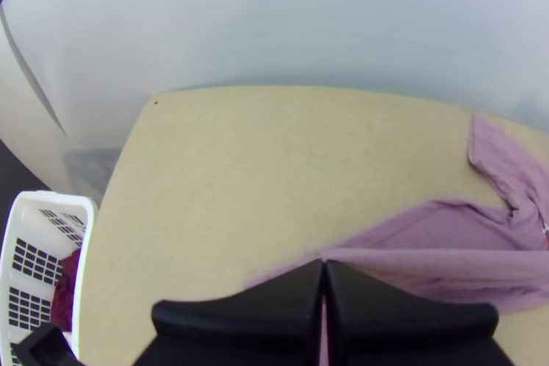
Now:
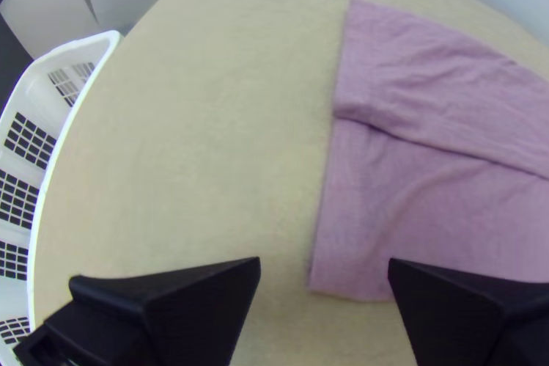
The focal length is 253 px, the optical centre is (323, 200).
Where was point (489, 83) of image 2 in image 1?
[400, 231]
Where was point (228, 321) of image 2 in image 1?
on the gripper
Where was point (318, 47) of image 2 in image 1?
[243, 246]
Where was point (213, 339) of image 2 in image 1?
on the gripper
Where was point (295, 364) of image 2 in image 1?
out of view
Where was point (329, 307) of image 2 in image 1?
out of view
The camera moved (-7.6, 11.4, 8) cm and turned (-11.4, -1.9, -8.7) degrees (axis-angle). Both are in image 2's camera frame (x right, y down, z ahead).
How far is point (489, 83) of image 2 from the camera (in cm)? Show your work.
Match in image 1: (400, 231)
Lens distortion: too large to triangulate
Depth: about 19.9 cm
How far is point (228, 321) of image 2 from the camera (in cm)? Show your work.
Match in image 1: it moves with the camera, so can't triangulate
Depth: about 8.0 cm
